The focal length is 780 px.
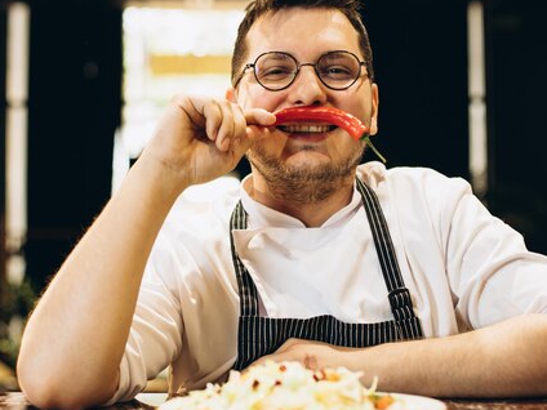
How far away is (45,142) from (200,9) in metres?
1.81

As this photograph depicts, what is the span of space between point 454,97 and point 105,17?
10.4 ft

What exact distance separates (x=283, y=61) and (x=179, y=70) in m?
5.20

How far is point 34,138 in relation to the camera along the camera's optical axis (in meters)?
6.80

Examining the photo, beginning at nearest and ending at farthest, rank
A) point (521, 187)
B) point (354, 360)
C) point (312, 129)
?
point (354, 360) → point (312, 129) → point (521, 187)

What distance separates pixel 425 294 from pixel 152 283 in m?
0.57

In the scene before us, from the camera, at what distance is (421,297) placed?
1.64m

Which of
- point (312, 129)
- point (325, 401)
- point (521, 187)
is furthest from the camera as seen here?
point (521, 187)

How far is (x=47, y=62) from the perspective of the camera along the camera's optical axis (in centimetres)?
690

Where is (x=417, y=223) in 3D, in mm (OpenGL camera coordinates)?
(313, -41, -1699)

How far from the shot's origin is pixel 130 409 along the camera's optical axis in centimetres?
130

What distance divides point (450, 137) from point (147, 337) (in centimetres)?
555

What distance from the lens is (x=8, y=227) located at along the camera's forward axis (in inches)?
270

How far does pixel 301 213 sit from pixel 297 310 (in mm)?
251

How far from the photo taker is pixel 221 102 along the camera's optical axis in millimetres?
1483

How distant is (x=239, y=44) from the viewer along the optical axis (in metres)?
1.83

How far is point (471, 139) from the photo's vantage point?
6815 millimetres

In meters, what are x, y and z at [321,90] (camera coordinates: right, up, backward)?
(0.10, 0.24, -1.63)

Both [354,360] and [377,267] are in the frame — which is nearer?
[354,360]

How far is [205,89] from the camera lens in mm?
6531

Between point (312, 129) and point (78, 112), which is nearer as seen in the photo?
point (312, 129)

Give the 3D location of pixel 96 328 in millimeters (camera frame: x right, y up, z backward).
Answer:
(-295, -205, -1288)

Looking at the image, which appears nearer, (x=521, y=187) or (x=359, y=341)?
(x=359, y=341)
